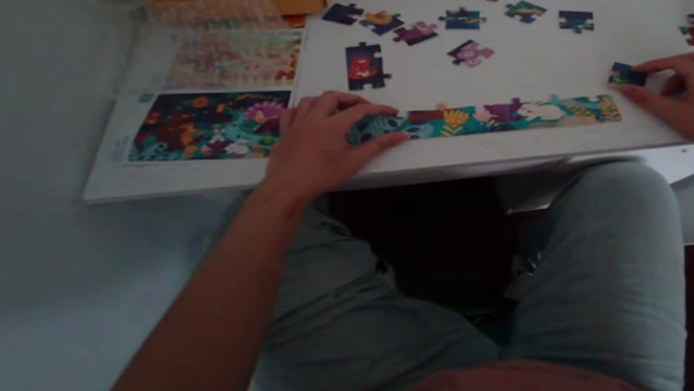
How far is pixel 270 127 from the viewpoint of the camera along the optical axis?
17.63 inches

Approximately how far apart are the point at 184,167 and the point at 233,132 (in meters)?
0.066

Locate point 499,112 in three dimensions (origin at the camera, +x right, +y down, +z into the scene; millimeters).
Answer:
(167, -119, 394)

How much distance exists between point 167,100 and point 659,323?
63.3 cm

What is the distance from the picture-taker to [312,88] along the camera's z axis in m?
0.462

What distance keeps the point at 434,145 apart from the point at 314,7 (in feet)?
0.999

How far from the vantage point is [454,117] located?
15.93 inches

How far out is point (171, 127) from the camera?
18.83 inches

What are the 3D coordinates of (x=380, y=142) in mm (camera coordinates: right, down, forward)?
(34, -72, 400)

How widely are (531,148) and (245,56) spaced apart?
371 millimetres

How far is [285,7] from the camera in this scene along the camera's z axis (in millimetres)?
474

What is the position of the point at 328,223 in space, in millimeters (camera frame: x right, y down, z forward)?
(-19, 44, 544)

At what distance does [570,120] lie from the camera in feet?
1.215

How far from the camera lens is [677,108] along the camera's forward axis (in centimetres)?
31.9

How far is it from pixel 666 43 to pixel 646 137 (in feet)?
0.607

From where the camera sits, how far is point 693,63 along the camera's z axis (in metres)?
0.303

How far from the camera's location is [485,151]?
1.262ft
